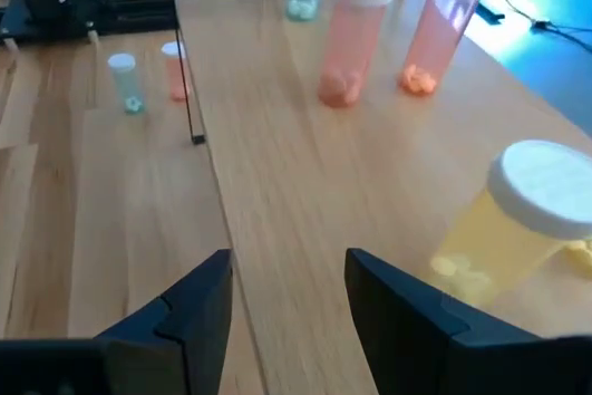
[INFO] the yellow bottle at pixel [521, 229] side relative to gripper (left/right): right
